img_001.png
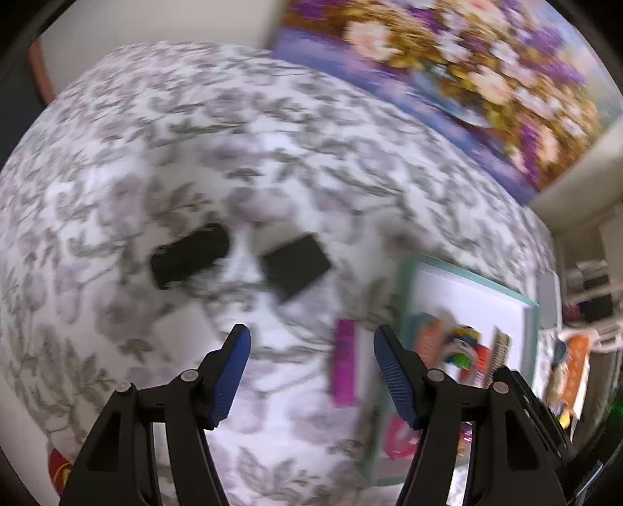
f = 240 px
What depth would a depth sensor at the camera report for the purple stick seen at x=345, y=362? 19 centimetres
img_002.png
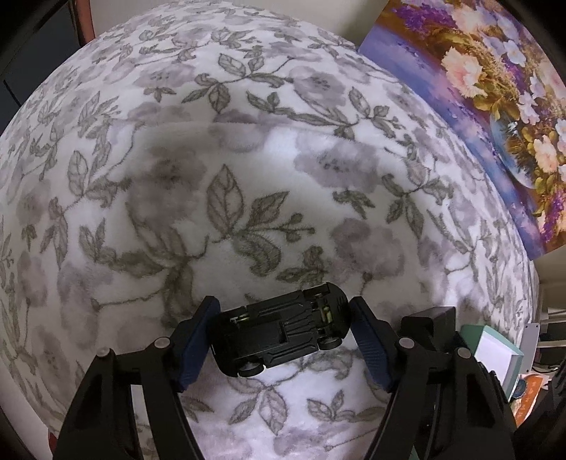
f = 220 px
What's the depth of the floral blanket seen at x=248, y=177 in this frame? 15 centimetres
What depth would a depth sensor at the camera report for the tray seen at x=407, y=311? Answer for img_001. 19 centimetres
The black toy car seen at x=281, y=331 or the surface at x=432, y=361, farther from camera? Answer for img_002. The black toy car seen at x=281, y=331
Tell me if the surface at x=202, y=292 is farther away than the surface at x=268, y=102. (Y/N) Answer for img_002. N
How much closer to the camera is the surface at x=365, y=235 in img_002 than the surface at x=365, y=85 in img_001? 15 centimetres
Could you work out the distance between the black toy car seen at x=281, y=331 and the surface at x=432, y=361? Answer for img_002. 7 centimetres
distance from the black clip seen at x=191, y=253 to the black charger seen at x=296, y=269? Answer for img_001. 8 centimetres
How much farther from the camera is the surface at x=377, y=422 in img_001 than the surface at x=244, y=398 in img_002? 7 centimetres
